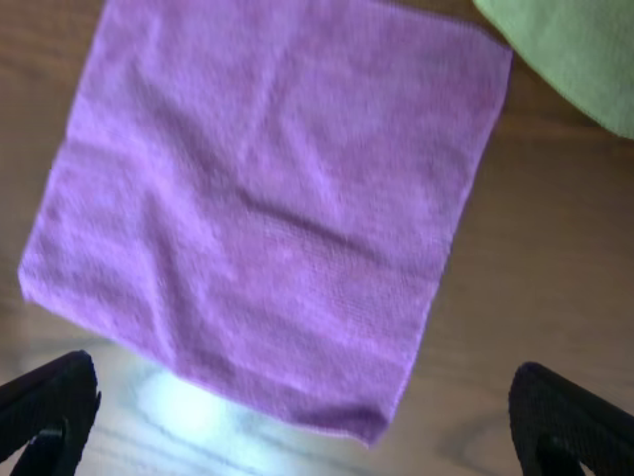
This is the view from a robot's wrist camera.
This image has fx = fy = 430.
[request] Which is more near to the fingers, the green cloth at column 629, row 54 or the purple cloth at column 283, row 119? Reply in plain English.
[reply] It would be the purple cloth.
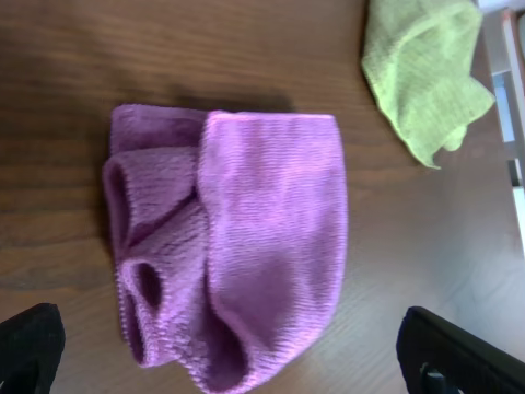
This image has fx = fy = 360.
[request] Which is more near to the fingers, the purple cloth at column 225, row 181 or the green towel at column 429, row 125? Reply in plain English.
[reply] It would be the purple cloth.
